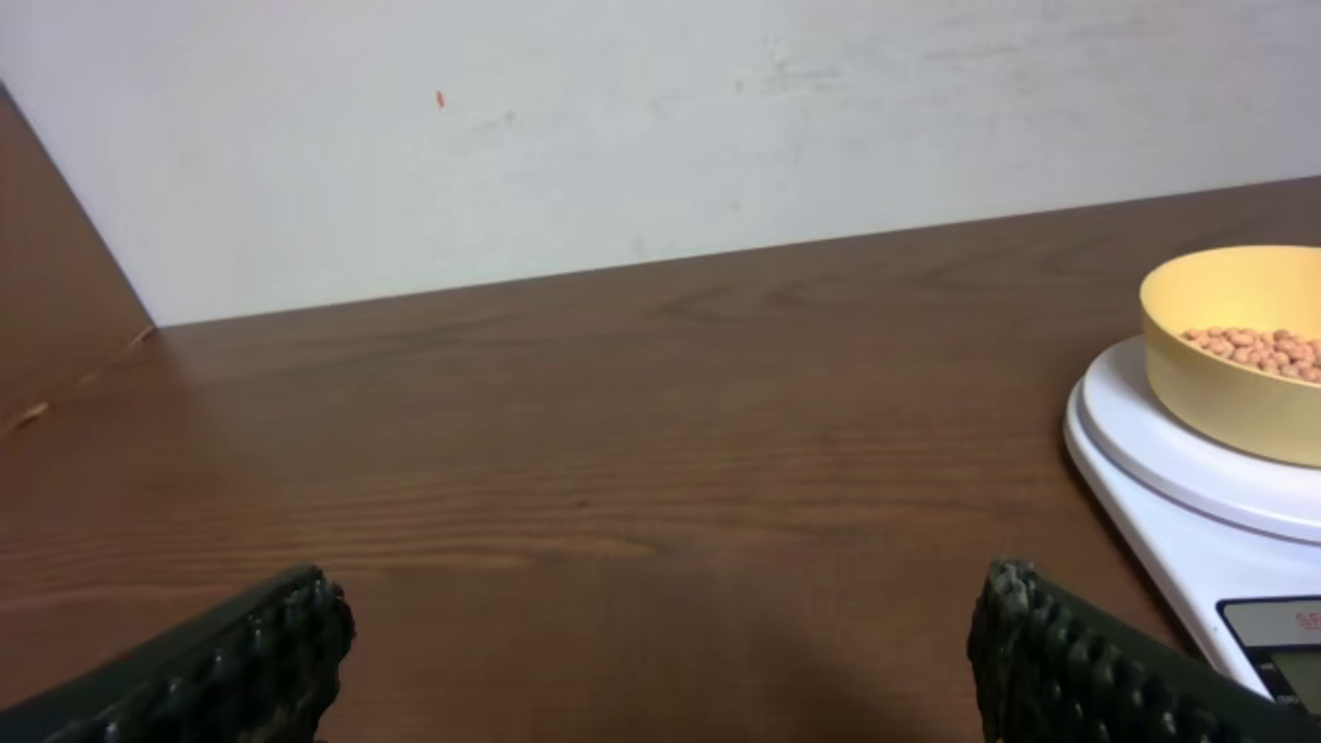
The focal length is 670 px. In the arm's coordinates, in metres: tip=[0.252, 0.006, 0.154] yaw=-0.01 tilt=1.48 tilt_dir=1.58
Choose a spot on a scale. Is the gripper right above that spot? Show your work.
Scale: pixel (1212, 508)
Spot straight below the gripper: below the image
Gap right in the image ≈ 0.196 m
Gap up in the image ≈ 0.129 m
Image right, in the arm's axes = (cos(yaw), sin(yaw)) = (cos(-0.01), sin(-0.01)) = (1.000, -0.010)
Image up, in the arm's axes = (-sin(yaw), cos(yaw)) = (0.010, 1.000)
Move = gap right · image right + gap up · image up = 0.196 · (1.000, -0.010) + 0.129 · (0.010, 1.000) = (0.197, 0.127) m
Target = tip + move = (0.252, 0.006) + (0.197, 0.127) = (0.449, 0.133) m
Distance to move = √(0.197² + 0.127²) = 0.234 m
Lined up (within 0.02 m)? 0.234 ≥ 0.02, so no
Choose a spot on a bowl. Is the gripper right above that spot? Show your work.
Bowl: pixel (1231, 287)
Spot straight below the gripper: below the image
Gap right in the image ≈ 0.259 m
Gap up in the image ≈ 0.229 m
Image right, in the arm's axes = (cos(yaw), sin(yaw)) = (cos(-0.01), sin(-0.01)) = (1.000, -0.010)
Image up, in the arm's axes = (-sin(yaw), cos(yaw)) = (0.010, 1.000)
Move = gap right · image right + gap up · image up = 0.259 · (1.000, -0.010) + 0.229 · (0.010, 1.000) = (0.261, 0.226) m
Target = tip + move = (0.252, 0.006) + (0.261, 0.226) = (0.513, 0.232) m
Distance to move = √(0.261² + 0.226²) = 0.345 m
Lined up (within 0.02 m)? 0.345 ≥ 0.02, so no
